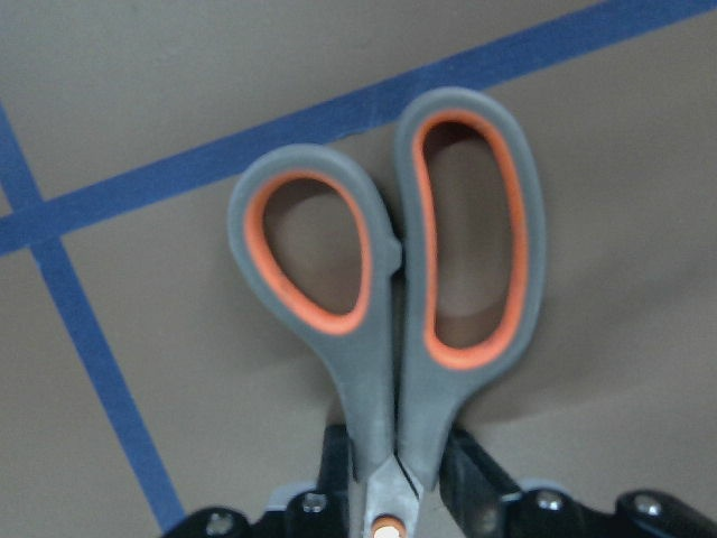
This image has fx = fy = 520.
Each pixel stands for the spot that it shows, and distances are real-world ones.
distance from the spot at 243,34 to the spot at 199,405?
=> Around 10.4 cm.
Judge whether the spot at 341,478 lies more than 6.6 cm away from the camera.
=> Yes.
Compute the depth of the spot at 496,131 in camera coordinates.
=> Around 12.7 cm.
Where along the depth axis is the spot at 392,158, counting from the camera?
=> Around 13.3 cm.
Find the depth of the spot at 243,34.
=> Around 13.1 cm.
